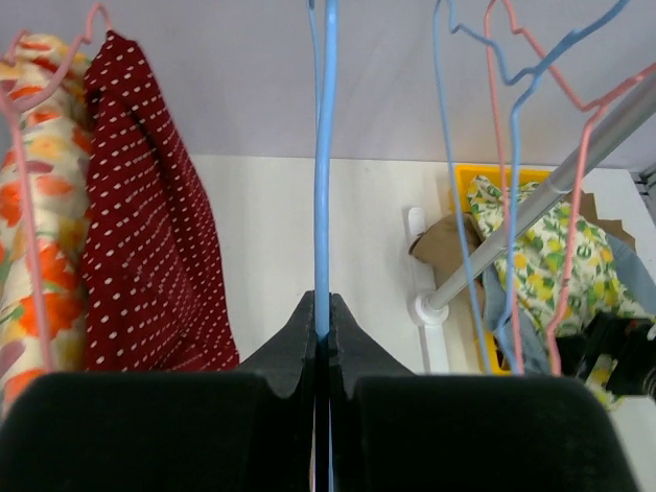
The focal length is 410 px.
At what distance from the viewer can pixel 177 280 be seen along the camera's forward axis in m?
0.370

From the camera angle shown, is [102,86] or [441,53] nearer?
[102,86]

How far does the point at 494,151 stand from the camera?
78.5cm

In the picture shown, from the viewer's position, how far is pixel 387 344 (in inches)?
24.43

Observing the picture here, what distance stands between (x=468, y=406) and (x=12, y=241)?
1.093 feet

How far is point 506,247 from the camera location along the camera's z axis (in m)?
0.421

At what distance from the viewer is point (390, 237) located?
0.707m

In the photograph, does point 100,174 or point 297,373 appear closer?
point 297,373

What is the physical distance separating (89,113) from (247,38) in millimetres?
268

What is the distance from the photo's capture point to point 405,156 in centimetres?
77.7

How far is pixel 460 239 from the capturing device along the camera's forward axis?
1.999 ft

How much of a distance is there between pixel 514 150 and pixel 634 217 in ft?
0.972

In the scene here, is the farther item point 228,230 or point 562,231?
point 228,230

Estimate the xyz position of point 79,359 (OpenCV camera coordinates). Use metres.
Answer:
(-0.159, 0.073, 0.259)

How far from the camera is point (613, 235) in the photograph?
2.192 ft

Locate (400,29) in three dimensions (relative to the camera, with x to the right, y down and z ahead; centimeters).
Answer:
(9.6, -28.5, 53.4)

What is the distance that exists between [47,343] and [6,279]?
0.059 meters
